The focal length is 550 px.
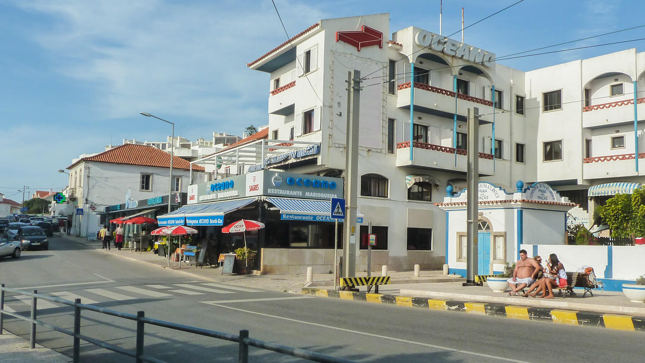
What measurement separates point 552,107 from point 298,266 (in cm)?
2080

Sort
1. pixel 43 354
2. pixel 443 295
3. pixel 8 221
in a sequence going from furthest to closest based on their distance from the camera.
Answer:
pixel 8 221, pixel 443 295, pixel 43 354

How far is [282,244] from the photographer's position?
27264 millimetres

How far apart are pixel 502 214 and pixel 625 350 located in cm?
1412

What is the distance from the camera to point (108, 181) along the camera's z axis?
2325 inches

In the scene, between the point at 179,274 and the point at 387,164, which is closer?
the point at 179,274

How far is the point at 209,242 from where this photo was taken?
2960 cm

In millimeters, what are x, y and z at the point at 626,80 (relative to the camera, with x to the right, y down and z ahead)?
(18070, -6019, 33017)

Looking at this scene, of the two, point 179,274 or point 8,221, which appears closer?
point 179,274

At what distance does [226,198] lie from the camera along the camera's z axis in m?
30.7

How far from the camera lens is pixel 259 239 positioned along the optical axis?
88.7 feet

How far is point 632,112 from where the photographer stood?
105 feet

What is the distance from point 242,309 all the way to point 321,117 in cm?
1750

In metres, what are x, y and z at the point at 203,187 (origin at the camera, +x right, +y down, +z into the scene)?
(-7.39, 0.40, 34.39)

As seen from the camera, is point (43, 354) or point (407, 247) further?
point (407, 247)

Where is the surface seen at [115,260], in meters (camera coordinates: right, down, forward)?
(-12.03, 4.61, 32.06)

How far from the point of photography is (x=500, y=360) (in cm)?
762

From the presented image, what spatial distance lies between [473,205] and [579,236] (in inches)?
387

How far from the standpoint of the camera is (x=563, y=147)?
35.3 m

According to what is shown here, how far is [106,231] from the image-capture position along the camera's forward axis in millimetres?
42766

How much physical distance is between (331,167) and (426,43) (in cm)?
933

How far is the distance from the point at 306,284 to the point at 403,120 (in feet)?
48.2

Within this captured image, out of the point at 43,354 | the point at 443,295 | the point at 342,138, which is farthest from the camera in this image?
the point at 342,138
